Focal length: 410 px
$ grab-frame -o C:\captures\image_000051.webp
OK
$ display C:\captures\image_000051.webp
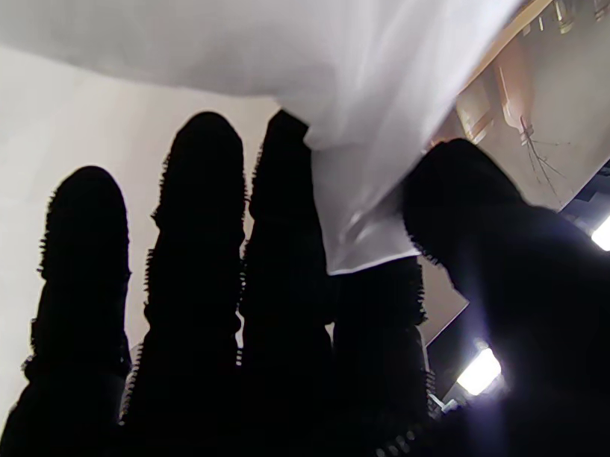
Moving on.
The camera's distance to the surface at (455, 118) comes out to 0.773 m.
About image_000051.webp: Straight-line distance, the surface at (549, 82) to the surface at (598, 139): 0.287 m.
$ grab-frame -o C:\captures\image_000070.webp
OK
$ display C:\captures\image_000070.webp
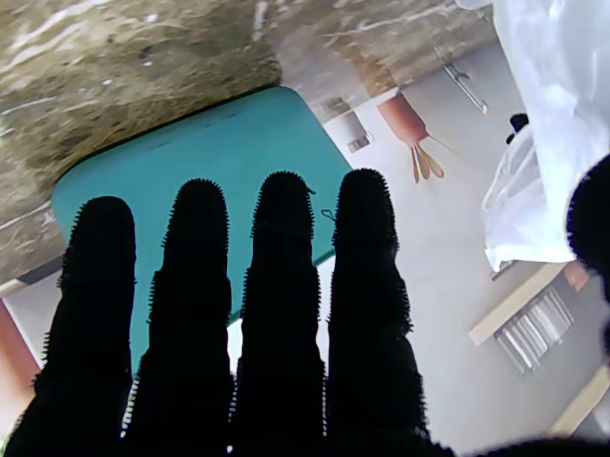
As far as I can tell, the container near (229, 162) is 0.305 m from the camera.
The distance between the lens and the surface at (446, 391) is 0.707 m.
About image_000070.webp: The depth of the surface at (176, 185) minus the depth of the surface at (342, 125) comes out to -0.478 m.
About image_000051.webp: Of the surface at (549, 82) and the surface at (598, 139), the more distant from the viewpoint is the surface at (598, 139).
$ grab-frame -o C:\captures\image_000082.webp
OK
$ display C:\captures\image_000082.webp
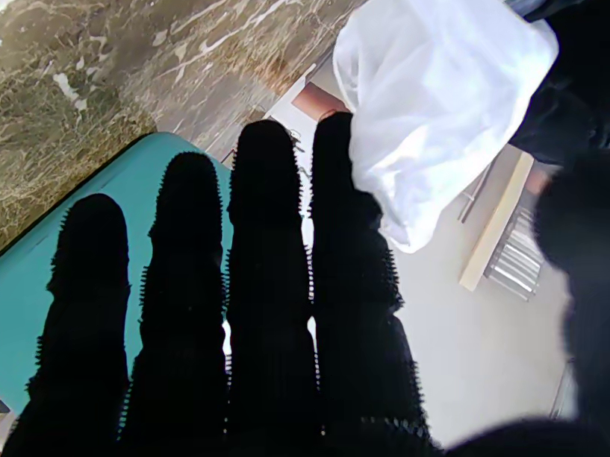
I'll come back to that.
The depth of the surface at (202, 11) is 0.288 m.
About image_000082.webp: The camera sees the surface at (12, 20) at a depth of 0.164 m.
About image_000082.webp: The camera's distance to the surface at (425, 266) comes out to 0.725 m.
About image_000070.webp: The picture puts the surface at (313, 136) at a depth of 0.353 m.
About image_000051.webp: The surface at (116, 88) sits 0.527 m from the camera.
